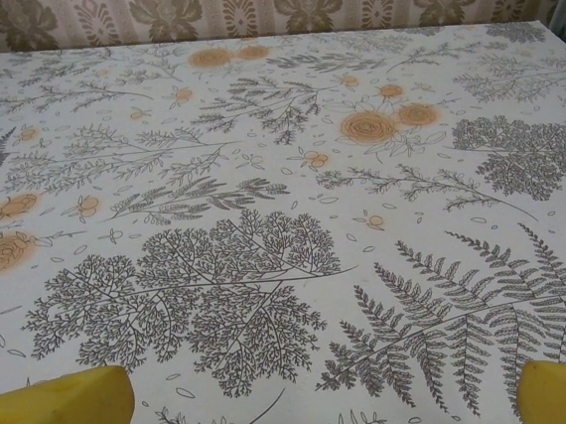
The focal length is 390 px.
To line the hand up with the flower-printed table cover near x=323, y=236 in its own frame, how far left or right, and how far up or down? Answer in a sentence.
Aligning the claw with the flower-printed table cover near x=323, y=236 in the tool frame takes 0.1 centimetres right and 2.0 centimetres down.

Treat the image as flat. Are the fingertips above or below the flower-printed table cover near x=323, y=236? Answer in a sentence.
In the image, the fingertips are below the flower-printed table cover near x=323, y=236.

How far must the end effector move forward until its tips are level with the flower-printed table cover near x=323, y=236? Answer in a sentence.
Depth-wise, along the approach, the flower-printed table cover near x=323, y=236 lies in front of the fingers by 12.7 centimetres.

